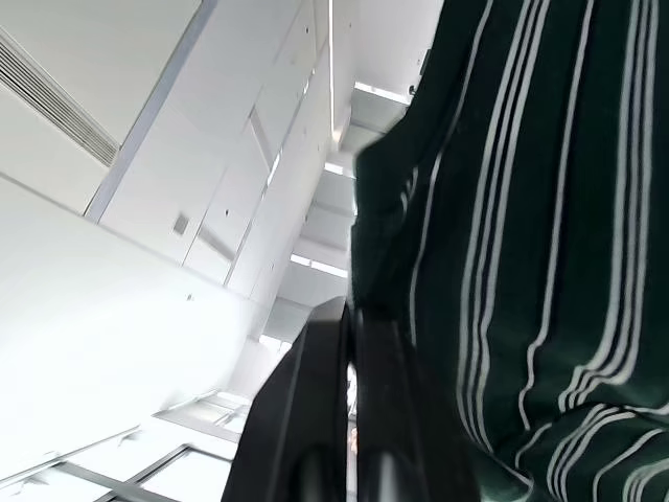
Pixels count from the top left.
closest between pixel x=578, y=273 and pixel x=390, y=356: pixel x=390, y=356
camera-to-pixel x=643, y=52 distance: 9.8 cm
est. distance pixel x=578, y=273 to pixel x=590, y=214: 1.8 cm
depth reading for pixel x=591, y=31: 10.0 cm
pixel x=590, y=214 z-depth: 9.4 cm
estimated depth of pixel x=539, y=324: 9.9 cm
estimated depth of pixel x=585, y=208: 9.5 cm
